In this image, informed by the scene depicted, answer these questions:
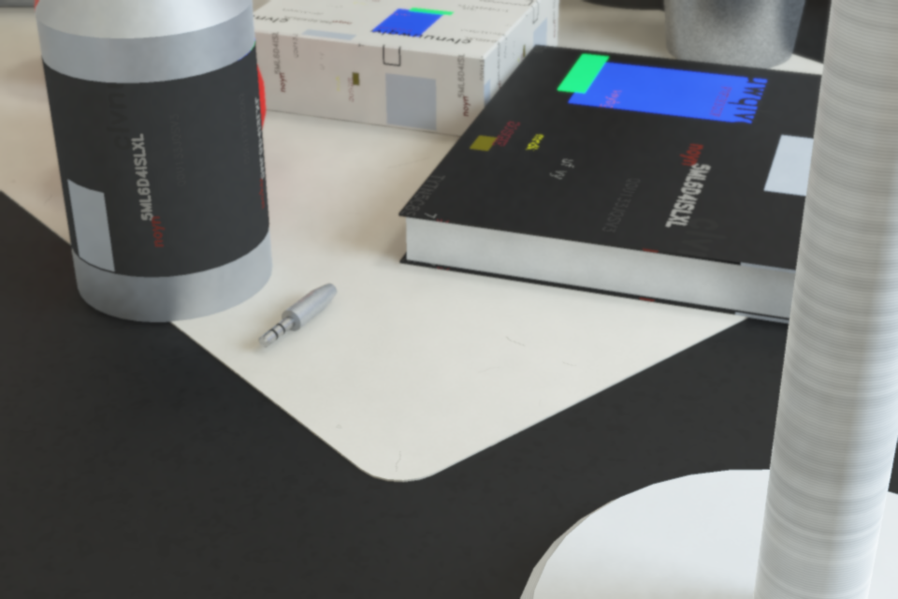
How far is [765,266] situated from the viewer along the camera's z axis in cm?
40.7

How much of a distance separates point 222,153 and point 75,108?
4.2 cm

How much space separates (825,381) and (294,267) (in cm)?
23.4

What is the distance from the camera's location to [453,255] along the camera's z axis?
17.35 inches

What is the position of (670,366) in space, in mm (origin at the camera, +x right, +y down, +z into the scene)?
(62, 19, 395)

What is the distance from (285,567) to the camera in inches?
12.67

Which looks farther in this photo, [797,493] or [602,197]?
[602,197]

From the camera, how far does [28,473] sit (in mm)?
353

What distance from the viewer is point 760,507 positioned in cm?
31.7

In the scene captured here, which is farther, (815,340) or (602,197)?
(602,197)

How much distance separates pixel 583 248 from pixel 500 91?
121 mm

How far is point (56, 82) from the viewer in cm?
38.9

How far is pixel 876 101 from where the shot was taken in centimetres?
21.6

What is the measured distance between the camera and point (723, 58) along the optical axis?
0.589 metres

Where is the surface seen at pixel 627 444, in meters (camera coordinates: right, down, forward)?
(0.046, 0.037, 0.363)

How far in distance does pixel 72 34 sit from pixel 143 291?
3.05 inches

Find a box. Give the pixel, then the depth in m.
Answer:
[396,57], 0.526 m

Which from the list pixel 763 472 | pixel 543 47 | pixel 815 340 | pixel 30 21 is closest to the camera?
pixel 815 340
